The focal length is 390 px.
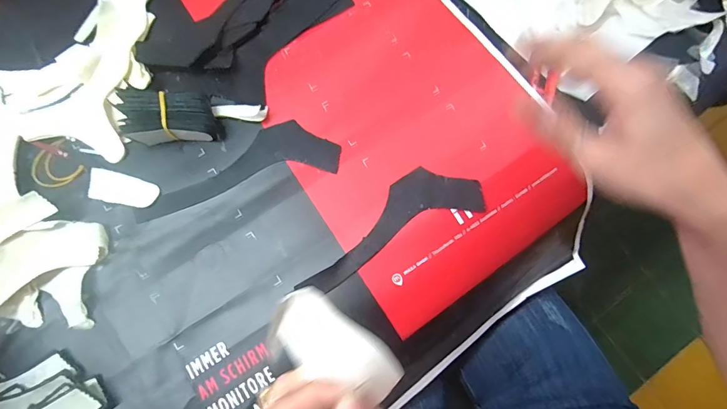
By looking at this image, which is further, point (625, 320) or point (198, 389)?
point (625, 320)

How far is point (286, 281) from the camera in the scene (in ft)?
1.083

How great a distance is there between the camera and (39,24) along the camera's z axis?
0.400 meters

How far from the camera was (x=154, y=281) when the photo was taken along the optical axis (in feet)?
1.087

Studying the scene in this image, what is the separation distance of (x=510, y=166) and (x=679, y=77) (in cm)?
19.5

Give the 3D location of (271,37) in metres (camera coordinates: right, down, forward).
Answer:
(-0.090, -0.165, 0.380)

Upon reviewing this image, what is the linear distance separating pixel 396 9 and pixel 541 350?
415 millimetres

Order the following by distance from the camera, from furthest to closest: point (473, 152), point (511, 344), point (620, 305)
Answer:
point (620, 305) → point (511, 344) → point (473, 152)

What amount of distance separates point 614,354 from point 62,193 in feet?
3.992

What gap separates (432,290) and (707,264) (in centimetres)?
18.6

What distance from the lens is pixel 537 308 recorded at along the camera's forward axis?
47.5 centimetres

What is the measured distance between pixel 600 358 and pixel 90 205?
57.9cm

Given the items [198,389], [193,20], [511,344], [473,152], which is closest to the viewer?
[198,389]

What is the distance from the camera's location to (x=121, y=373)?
12.35 inches

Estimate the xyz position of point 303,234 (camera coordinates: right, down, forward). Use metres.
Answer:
(-0.053, 0.026, 0.339)

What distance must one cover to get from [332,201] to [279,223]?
5.1cm

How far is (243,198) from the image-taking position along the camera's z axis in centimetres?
34.9

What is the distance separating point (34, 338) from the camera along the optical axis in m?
0.317

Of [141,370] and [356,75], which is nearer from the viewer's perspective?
[141,370]

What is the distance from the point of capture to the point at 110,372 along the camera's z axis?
1.031 feet

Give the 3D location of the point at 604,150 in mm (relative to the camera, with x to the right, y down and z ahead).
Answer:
(140, -32, 225)

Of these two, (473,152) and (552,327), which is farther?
(552,327)

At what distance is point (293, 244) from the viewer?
33.7cm
